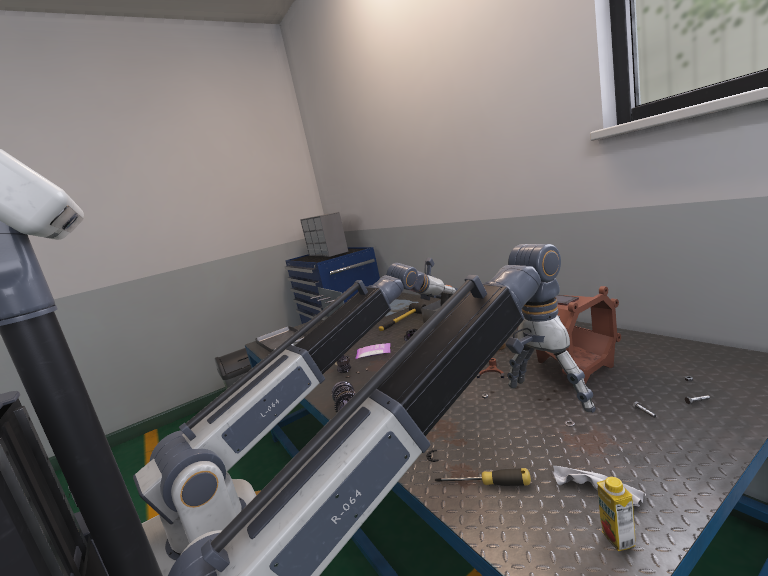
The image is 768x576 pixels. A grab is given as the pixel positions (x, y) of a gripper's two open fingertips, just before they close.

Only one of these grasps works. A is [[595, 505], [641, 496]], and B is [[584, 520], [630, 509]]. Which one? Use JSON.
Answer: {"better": "A", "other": "finger_hits_object"}

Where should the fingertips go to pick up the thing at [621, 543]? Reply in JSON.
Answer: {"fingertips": [[588, 496], [644, 500]]}

